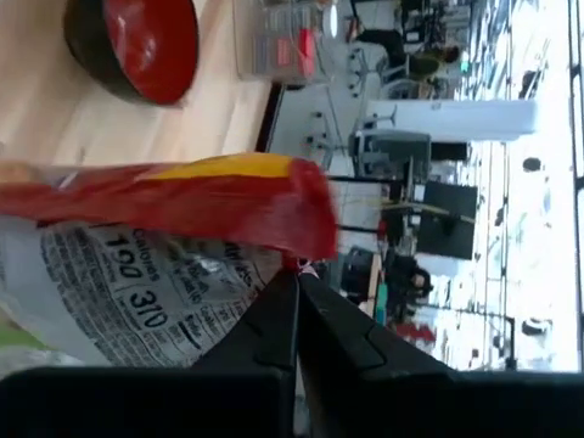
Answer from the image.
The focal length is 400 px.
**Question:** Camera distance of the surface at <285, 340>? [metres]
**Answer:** 0.07 m.

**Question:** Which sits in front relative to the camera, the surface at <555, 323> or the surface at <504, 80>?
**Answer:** That's the surface at <555, 323>.

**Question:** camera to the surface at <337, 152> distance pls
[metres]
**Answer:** Approximately 4.36 m.

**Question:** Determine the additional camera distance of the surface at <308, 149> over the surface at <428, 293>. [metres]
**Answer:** I'd say 0.56 m.

